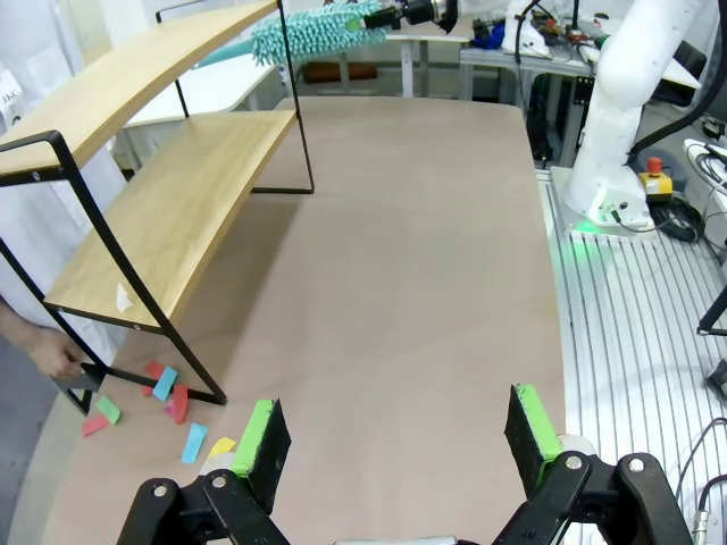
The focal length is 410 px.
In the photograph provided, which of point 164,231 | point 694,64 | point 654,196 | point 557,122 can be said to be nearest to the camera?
point 164,231

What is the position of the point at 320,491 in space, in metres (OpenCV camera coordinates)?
(-0.049, 0.219, 0.388)

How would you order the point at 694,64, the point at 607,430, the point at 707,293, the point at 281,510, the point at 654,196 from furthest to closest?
the point at 694,64
the point at 654,196
the point at 707,293
the point at 607,430
the point at 281,510

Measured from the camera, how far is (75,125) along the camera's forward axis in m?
0.242

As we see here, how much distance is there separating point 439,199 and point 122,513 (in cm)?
65.1

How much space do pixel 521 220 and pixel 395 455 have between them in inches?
16.44

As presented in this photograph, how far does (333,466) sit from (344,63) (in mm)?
3091

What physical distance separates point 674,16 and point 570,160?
5.407 ft

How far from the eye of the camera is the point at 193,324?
1.770ft

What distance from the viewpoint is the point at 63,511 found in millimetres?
355

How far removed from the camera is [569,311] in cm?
68.3

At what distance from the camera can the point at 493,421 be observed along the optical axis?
0.424 m

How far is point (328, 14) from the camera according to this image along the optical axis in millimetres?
690

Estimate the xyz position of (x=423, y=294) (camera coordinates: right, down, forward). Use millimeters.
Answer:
(73, 20, 547)

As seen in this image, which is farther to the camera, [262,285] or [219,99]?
[219,99]

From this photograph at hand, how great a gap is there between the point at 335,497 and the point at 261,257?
1.217 feet

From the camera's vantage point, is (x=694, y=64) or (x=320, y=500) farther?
(x=694, y=64)

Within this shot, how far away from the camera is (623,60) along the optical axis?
537 millimetres

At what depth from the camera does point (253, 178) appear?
48.3cm

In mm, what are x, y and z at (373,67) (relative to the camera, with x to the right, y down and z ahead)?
(39, -1693, 3000)

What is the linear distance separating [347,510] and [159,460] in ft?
0.749

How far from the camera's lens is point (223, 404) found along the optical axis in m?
0.458

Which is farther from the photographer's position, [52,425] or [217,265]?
[52,425]
